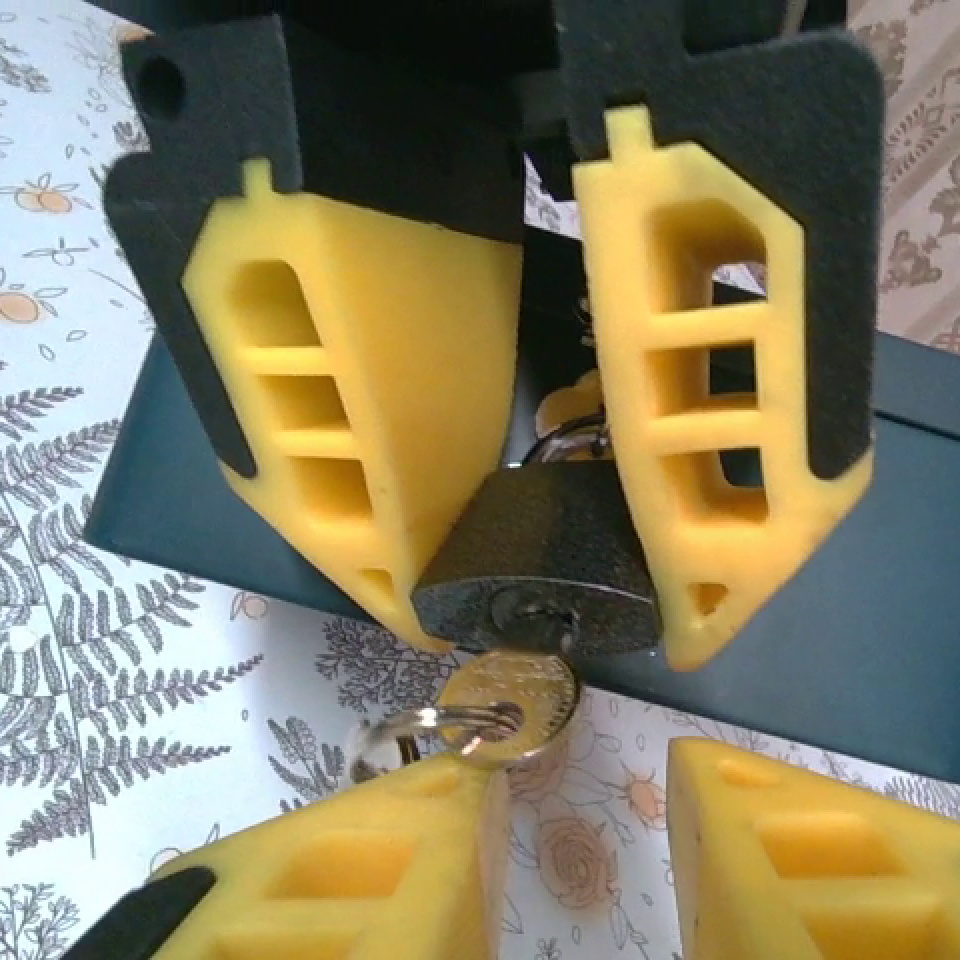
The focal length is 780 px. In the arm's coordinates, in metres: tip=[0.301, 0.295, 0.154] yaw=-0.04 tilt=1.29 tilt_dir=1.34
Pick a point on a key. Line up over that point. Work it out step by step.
Key: at (511, 699)
Going straight down, the gripper lands: below the image
Gap right in the image ≈ -0.015 m
Gap up in the image ≈ 0.002 m
Image right, in the arm's axes = (cos(yaw), sin(yaw)) = (cos(-0.04), sin(-0.04)) = (0.999, -0.040)
Image up, in the arm's axes = (-sin(yaw), cos(yaw)) = (0.040, 0.999)
Move = gap right × image right + gap up × image up = -0.015 × (0.999, -0.040) + 0.002 × (0.040, 0.999) = (-0.015, 0.003) m
New position = tip + move = (0.301, 0.295) + (-0.015, 0.003) = (0.286, 0.298) m
Distance to move = √((-0.015)² + 0.003²) = 0.015 m
Lined up before moving (within 0.02 m)? 0.015 < 0.02, so yes
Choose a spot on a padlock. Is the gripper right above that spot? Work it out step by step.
Padlock: at (539, 557)
Going straight down, the gripper lands: below the image
Gap right in the image ≈ -0.015 m
Gap up in the image ≈ 0.019 m
Image right, in the arm's axes = (cos(yaw), sin(yaw)) = (cos(-0.04), sin(-0.04)) = (0.999, -0.040)
Image up, in the arm's axes = (-sin(yaw), cos(yaw)) = (0.040, 0.999)
Move = gap right × image right + gap up × image up = -0.015 × (0.999, -0.040) + 0.019 × (0.040, 0.999) = (-0.014, 0.020) m
New position = tip + move = (0.301, 0.295) + (-0.014, 0.020) = (0.287, 0.315) m
Distance to move = √((-0.014)² + 0.020²) = 0.024 m
Lined up (within 0.02 m)? 0.024 ≥ 0.02, so no
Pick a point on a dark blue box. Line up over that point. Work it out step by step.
Dark blue box: at (897, 581)
Going straight down, the gripper lands: below the image
Gap right in the image ≈ 0.055 m
Gap up in the image ≈ 0.042 m
Image right, in the arm's axes = (cos(yaw), sin(yaw)) = (cos(-0.04), sin(-0.04)) = (0.999, -0.040)
Image up, in the arm's axes = (-sin(yaw), cos(yaw)) = (0.040, 0.999)
Move = gap right × image right + gap up × image up = 0.055 × (0.999, -0.040) + 0.042 × (0.040, 0.999) = (0.057, 0.040) m
New position = tip + move = (0.301, 0.295) + (0.057, 0.040) = (0.358, 0.335) m
Distance to move = √(0.057² + 0.040²) = 0.070 m
Lined up before moving (within 0.02 m)? 0.070 ≥ 0.02, so no
